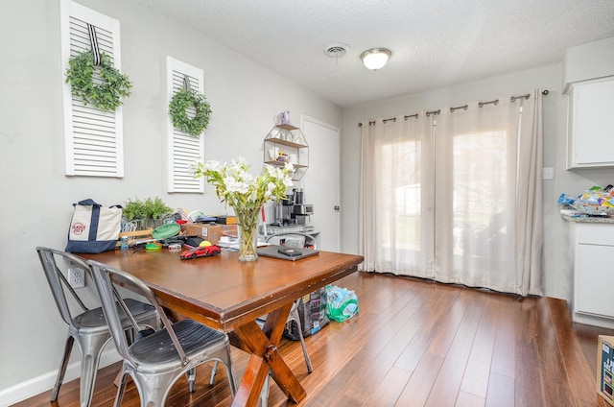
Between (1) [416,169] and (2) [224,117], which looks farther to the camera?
(1) [416,169]

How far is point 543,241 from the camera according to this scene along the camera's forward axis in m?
3.16

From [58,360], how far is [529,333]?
3.37 meters

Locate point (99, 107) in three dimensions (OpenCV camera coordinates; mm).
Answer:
(-1309, -608, 1815)

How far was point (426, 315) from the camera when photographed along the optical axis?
106 inches

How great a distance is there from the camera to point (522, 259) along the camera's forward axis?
3.18 m

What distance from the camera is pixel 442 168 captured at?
366cm

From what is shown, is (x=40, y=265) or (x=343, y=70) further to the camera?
(x=343, y=70)

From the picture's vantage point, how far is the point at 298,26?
2395 millimetres

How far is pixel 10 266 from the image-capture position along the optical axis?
1.58 meters

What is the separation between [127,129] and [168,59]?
66 centimetres

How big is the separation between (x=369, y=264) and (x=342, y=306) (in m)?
1.72

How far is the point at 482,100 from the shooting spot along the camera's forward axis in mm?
3492

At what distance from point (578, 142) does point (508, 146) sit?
0.60 m

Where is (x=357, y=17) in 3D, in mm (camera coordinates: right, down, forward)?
(396, -1458, 2262)

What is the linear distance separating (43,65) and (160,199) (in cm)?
101

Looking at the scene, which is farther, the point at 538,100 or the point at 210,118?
the point at 538,100

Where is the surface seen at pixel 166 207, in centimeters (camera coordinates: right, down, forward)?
(-102, 3, 210)

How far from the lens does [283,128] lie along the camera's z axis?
338 cm

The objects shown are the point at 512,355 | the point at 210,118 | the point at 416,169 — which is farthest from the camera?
the point at 416,169

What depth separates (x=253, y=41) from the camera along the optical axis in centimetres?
264

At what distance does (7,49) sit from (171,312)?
166 cm

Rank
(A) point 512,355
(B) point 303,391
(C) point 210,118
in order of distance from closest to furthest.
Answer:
(B) point 303,391 → (A) point 512,355 → (C) point 210,118
